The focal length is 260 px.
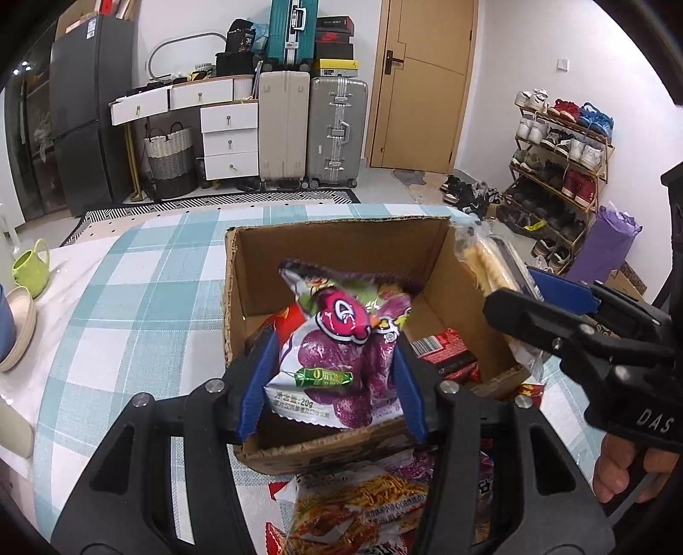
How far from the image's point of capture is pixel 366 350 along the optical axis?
4.42 inches

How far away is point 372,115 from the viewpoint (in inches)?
102.46

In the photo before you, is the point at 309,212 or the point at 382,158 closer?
the point at 309,212

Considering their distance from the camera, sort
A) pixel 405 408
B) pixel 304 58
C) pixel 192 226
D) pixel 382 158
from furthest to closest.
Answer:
pixel 382 158 → pixel 304 58 → pixel 192 226 → pixel 405 408

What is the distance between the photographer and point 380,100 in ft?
8.21

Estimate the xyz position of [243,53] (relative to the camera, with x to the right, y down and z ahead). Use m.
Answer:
(-0.658, -1.542, 1.318)

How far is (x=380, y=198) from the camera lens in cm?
212.9

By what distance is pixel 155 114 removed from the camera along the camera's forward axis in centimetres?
135.1

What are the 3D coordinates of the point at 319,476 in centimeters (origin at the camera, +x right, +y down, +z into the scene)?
(-1.1, 14.4, 14.4)

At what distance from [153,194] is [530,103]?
3.42 meters

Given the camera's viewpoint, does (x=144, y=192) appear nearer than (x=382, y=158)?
Yes

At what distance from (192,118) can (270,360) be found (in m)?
2.33

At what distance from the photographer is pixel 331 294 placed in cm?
12.0

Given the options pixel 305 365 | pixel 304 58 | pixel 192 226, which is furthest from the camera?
pixel 304 58

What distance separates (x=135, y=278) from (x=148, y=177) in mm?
2112

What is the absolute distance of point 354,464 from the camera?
0.493 feet

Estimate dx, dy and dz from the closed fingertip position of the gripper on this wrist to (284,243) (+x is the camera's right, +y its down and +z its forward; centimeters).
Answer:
(-4.7, -5.9, 10.8)

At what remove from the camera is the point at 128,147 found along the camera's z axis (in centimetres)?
157.3

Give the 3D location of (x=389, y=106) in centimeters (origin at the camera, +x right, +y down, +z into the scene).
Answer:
(61.8, -187.3, 256.3)

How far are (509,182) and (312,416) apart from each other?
3176mm

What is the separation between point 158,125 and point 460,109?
3.43 meters

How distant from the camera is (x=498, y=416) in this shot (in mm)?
62

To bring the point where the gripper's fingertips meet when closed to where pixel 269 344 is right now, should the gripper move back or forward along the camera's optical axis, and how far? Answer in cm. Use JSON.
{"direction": "back", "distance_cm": 2.5}

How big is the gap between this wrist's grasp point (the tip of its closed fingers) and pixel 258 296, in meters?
0.15

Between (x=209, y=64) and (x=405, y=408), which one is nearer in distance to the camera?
(x=405, y=408)

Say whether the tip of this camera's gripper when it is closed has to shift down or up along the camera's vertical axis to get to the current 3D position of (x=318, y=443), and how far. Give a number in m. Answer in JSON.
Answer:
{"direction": "down", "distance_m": 0.047}

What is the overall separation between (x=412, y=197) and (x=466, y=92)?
1940 millimetres
